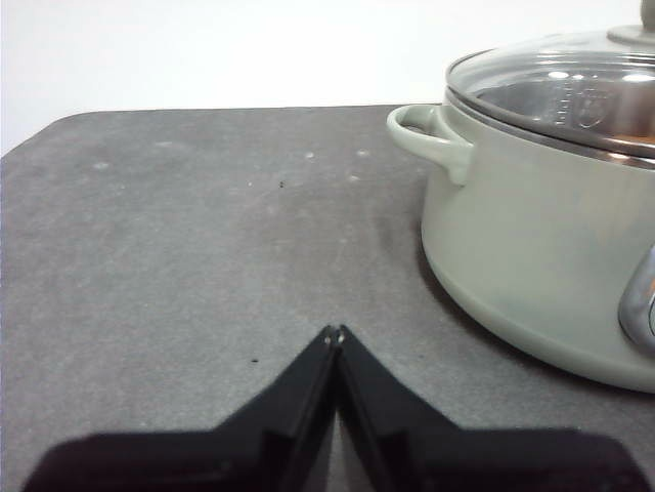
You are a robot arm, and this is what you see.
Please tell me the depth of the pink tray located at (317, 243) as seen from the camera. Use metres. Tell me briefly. No pink tray in view, so I can't say.
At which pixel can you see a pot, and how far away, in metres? (543, 257), 0.225 m
